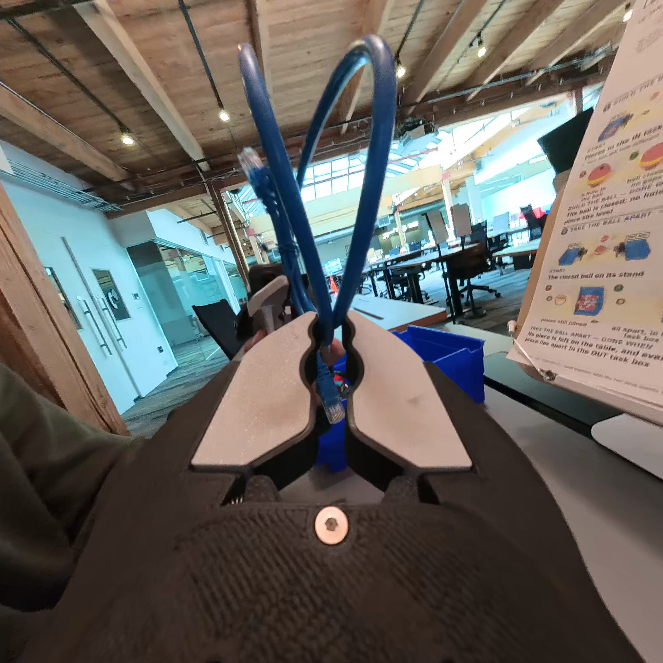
Q1. Is the grey table seen at (x=538, y=448) less than 0.1 m away from where the picture was taken? Answer in JSON.
A1. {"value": false}

Q2. how much deeper in the frame is pixel (x=632, y=156) than pixel (x=250, y=653)
Answer in meters. Answer in JSON.
A2. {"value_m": 0.214}

Q3. How far from the camera would you say pixel (x=153, y=76) is? Answer in meters. Answer in JSON.
A3. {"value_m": 2.857}

Q4. Give me the difference in range between pixel (x=568, y=53) and pixel (x=260, y=115), the first being farther. Answer in meters. Answer in JSON.
A4. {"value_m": 4.907}

Q5. i need the depth for pixel (x=190, y=474)
Answer in meters. Answer in JSON.
A5. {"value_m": 0.062}

